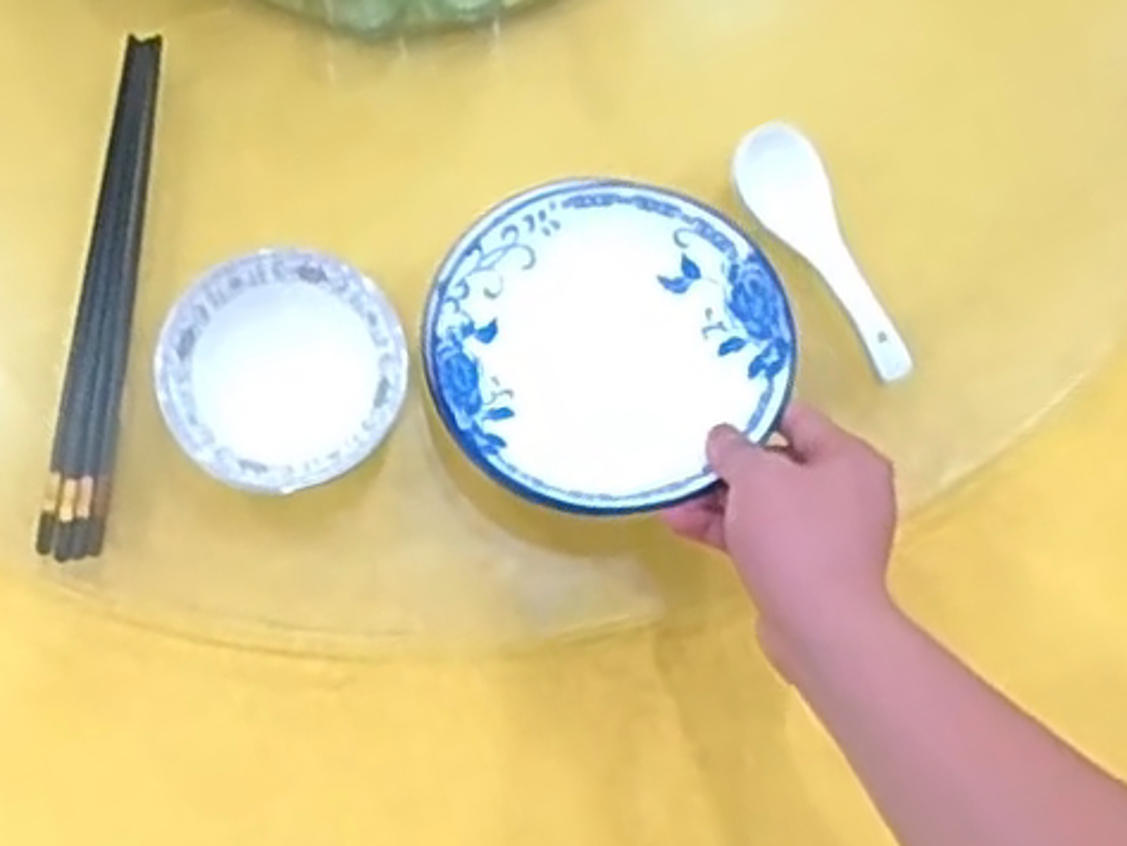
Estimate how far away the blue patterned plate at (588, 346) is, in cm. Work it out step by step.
Endpoints: (421, 346), (798, 346)
Physical size ≈ 17.5 cm
Size in the image = 798 - 421 = 377 px
Focal length ≈ 1420 px
Distance from the camera = focal length * physical size / size in the image = 1420 * 17.5 / 377 = 65.9 cm
